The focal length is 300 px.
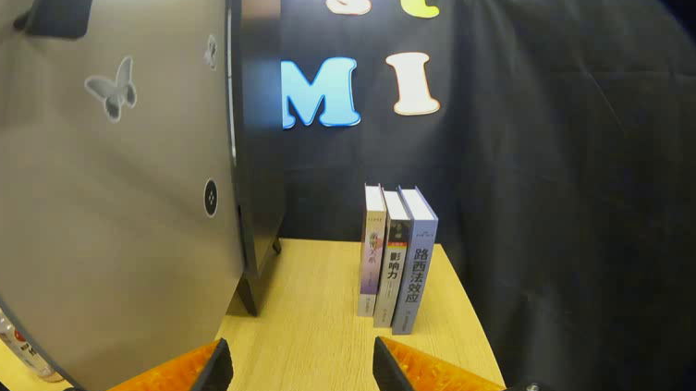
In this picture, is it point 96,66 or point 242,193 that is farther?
point 242,193

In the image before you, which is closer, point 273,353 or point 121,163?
point 121,163

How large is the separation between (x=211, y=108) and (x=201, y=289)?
0.796ft

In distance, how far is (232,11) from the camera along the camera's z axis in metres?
0.312

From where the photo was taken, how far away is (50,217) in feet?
0.300

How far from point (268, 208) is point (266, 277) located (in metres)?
0.199

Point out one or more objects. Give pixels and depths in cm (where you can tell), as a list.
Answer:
- open door [104, 177]: 13.9 cm
- bottle [10, 335]

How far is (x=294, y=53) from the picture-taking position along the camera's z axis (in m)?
0.923

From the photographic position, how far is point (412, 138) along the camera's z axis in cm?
95.8

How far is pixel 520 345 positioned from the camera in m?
0.702

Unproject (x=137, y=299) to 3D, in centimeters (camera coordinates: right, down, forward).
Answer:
(-15.8, 8.9, 16.9)

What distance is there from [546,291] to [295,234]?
828mm

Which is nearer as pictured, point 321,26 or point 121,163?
point 121,163

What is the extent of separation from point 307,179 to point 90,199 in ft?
2.651

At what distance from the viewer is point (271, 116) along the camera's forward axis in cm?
56.6

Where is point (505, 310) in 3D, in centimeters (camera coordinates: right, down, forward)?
(52.3, 39.8, 78.7)

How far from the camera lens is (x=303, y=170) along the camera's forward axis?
927mm

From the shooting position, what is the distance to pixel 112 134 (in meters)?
0.143
